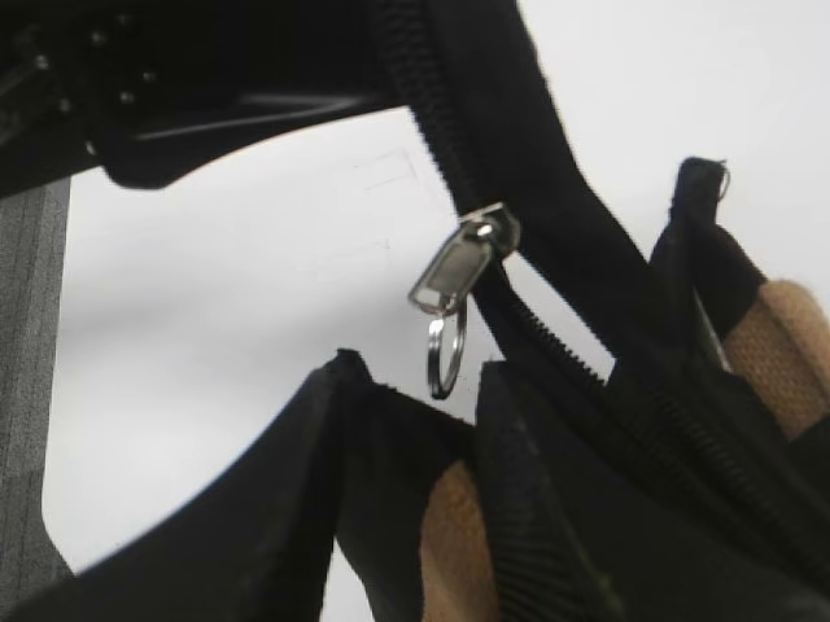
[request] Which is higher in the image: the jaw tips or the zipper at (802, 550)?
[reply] The jaw tips.
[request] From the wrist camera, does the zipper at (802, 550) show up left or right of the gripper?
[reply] Right.
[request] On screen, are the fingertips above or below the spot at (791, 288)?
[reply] Below.
